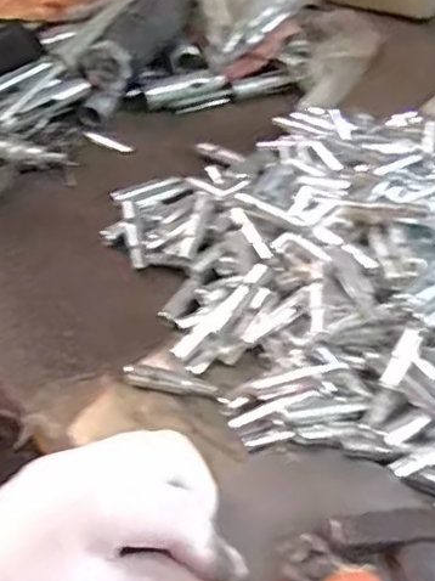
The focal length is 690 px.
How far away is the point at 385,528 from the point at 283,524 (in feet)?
0.169

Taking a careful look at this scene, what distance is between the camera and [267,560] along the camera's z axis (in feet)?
1.110

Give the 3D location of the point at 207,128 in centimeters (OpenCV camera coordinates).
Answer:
(-0.8, -13.8, 57.4)

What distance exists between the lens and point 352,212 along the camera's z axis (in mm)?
419

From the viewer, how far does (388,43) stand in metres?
0.629

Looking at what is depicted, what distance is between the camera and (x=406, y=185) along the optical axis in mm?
426

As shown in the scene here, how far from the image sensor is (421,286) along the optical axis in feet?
1.215

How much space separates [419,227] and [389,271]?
0.040 m

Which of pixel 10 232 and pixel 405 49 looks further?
pixel 405 49

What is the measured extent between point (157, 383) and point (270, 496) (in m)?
0.092

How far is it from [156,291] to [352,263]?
133 mm

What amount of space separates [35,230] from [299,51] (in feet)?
0.915

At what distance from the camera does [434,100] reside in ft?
1.893

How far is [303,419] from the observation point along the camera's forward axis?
0.369 metres

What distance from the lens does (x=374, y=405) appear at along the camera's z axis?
0.379m

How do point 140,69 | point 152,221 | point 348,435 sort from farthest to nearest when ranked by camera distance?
1. point 140,69
2. point 152,221
3. point 348,435

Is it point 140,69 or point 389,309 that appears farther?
point 140,69

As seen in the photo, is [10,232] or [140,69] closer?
[10,232]

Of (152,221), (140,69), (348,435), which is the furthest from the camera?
(140,69)

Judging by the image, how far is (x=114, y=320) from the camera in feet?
1.456

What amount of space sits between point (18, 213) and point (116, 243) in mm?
84

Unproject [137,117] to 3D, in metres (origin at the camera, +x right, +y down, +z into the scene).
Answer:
(-0.067, -0.149, 0.581)

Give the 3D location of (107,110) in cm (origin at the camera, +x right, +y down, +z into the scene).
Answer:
(-9.2, -15.3, 57.4)
